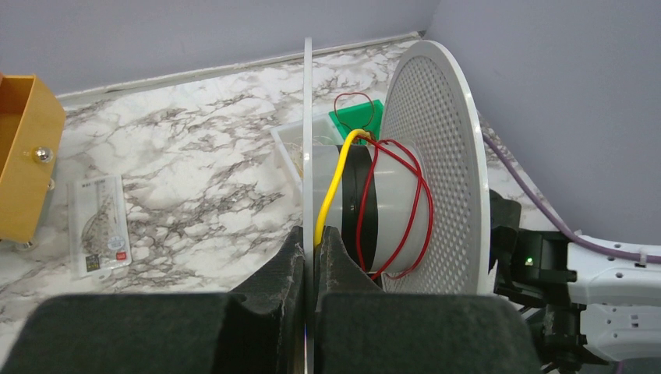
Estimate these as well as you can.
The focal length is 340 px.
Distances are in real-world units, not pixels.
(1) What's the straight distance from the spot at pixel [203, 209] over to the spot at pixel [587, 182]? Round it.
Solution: approximately 79 cm
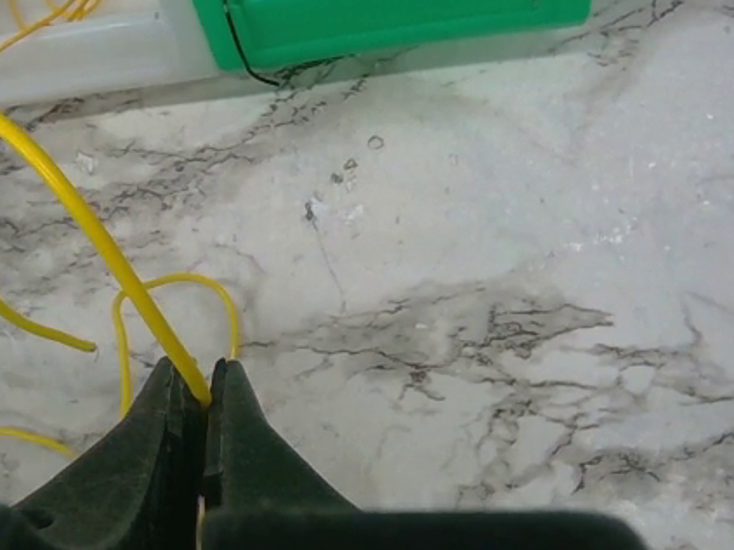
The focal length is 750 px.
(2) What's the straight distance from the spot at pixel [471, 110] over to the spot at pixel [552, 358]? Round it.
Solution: approximately 9 cm
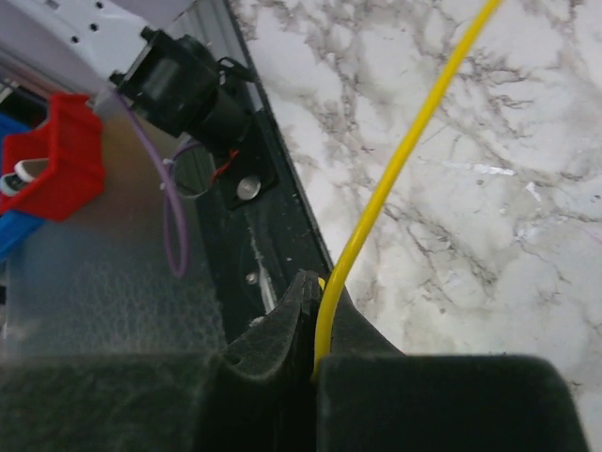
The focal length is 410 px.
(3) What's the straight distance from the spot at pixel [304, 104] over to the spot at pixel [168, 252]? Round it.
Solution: approximately 23 cm
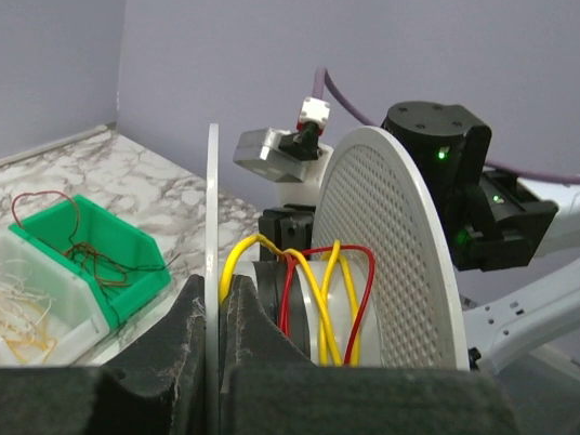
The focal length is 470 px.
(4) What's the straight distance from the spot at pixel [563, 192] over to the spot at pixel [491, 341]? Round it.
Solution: approximately 18 cm
